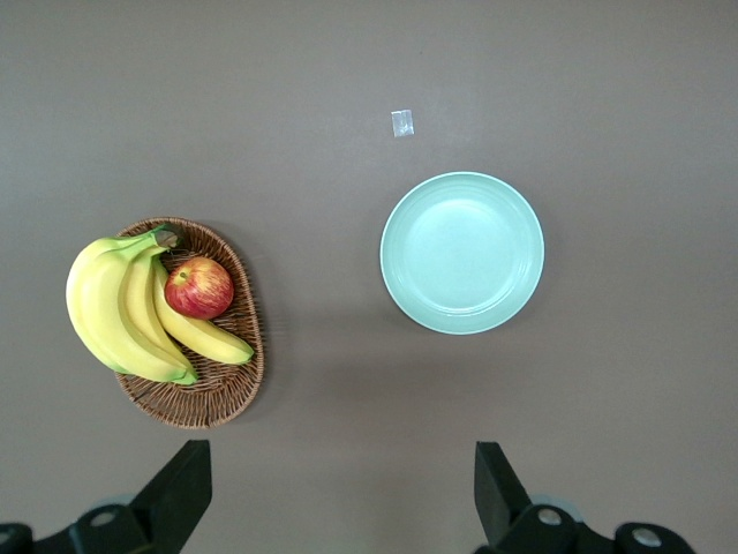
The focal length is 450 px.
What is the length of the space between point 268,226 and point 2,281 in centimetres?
37.8

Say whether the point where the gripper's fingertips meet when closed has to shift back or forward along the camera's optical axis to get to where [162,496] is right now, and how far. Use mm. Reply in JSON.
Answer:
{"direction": "back", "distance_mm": 49}

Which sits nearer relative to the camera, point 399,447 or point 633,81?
point 633,81

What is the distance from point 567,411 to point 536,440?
0.06 m

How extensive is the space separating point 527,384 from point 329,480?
303mm

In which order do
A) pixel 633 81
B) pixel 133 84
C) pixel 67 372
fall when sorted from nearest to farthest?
pixel 633 81 < pixel 133 84 < pixel 67 372

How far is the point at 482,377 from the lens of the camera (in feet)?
1.93

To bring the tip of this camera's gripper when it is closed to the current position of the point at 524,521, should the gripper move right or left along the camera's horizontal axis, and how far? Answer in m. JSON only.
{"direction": "right", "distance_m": 0.046}

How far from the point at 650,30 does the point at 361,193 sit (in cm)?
38.0

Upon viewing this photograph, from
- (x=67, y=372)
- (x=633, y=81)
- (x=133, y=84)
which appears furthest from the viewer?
(x=67, y=372)

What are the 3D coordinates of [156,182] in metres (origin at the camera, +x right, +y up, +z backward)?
(-0.278, 0.127, -0.571)

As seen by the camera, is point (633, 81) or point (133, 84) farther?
point (133, 84)

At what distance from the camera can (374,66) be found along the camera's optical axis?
53.2 cm

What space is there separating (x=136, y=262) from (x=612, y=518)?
0.70 metres

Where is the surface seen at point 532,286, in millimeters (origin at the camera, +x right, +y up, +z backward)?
(193, -6, -539)

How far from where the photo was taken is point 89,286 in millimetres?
478

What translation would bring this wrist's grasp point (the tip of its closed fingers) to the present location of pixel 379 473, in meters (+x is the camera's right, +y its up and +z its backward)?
(0.020, -0.203, -0.453)

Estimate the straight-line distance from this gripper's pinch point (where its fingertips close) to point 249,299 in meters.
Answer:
0.42

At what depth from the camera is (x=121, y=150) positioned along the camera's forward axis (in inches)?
22.31

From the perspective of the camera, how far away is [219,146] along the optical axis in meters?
0.56

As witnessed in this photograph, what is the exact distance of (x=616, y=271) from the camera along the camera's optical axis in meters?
0.56

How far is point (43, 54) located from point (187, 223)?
27.9 centimetres

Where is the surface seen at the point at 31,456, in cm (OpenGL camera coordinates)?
(-49.7, -25.4, -64.7)

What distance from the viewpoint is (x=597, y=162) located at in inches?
21.07

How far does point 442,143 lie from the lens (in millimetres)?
543

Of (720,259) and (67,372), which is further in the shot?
(67,372)

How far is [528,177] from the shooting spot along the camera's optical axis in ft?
1.78
